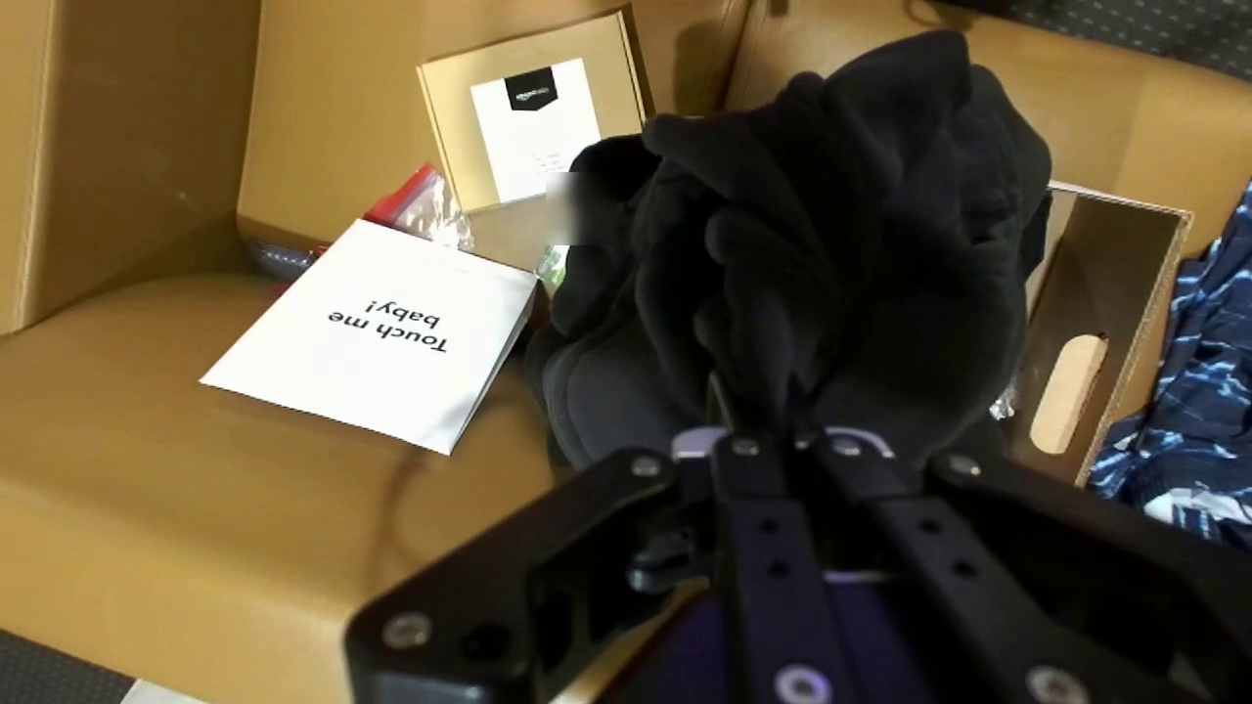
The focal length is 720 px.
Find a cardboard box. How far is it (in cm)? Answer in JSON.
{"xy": [534, 117], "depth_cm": 78.7}
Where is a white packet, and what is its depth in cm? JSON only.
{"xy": [372, 337], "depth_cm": 72.6}
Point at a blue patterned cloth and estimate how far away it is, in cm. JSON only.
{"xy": [1184, 391], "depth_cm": 77.3}
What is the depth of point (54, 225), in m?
0.70
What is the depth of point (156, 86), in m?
0.77
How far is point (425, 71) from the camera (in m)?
0.79
